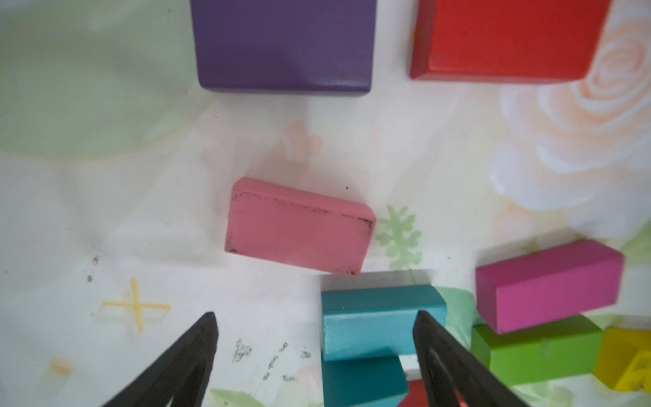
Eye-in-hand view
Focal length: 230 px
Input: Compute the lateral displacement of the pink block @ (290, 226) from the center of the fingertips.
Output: 12 millimetres left
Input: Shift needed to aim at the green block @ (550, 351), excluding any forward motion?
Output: 126 millimetres right; 38 millimetres down
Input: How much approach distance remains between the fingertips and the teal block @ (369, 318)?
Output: around 11 millimetres
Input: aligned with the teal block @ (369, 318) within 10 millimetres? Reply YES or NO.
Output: NO
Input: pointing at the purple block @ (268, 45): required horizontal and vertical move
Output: 17 millimetres left; 96 millimetres up
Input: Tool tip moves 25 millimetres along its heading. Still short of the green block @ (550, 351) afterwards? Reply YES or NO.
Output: NO
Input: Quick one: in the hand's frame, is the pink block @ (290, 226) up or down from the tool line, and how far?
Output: 35 millimetres up
